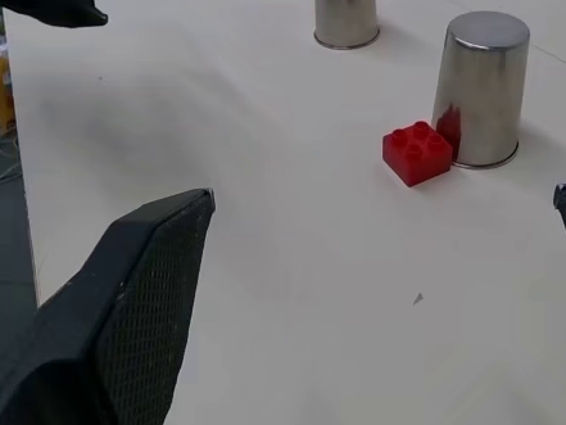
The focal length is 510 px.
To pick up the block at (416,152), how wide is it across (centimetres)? Something like 3.6 centimetres.
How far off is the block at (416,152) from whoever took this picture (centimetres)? 29.0 centimetres, roughly.
